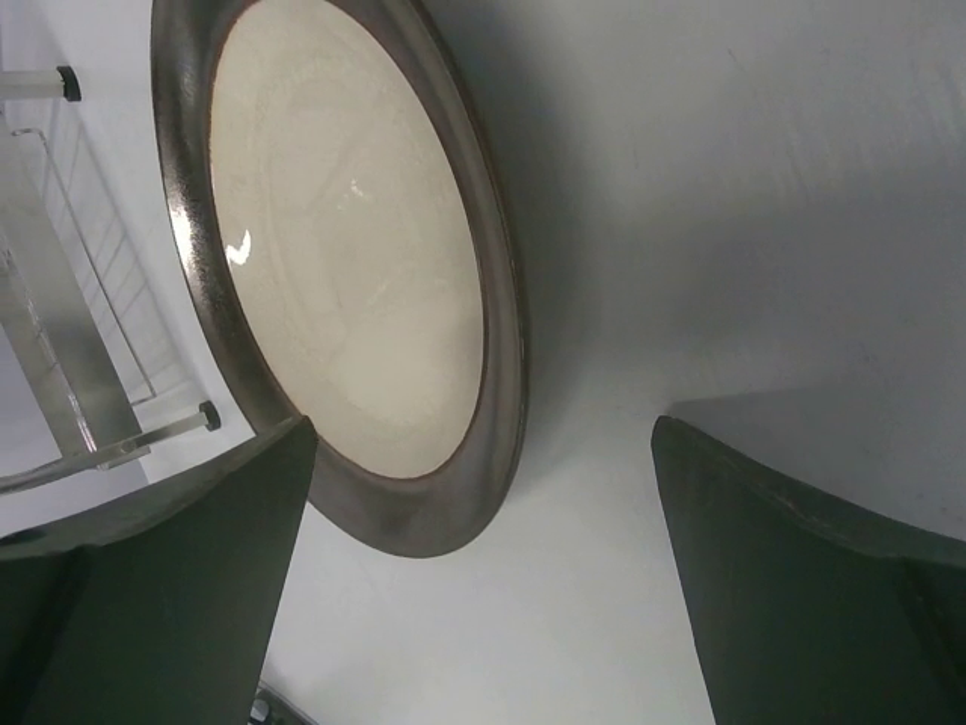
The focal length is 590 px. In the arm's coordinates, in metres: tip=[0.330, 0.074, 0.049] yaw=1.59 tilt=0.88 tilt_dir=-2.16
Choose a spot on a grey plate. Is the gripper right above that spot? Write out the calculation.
Grey plate: at (430, 514)
Spot straight below the gripper: (512, 423)
Offset right in the image ≈ -0.037 m
Offset up in the image ≈ -0.051 m
Image right, in the arm's axes = (cos(yaw), sin(yaw)) = (cos(1.59), sin(1.59)) = (-0.019, 1.000)
Image up, in the arm's axes = (-sin(yaw), cos(yaw)) = (-1.000, -0.019)
Move = offset right · image right + offset up · image up = -0.037 · (-0.019, 1.000) + (-0.051) · (-1.000, -0.019) = (0.052, -0.036) m
Target = tip + move = (0.330, 0.074) + (0.052, -0.036) = (0.382, 0.038) m
Distance to move = √(0.052² + (-0.036)²) = 0.063 m
Lined up (within 0.02 m)? 0.063 ≥ 0.02, so no
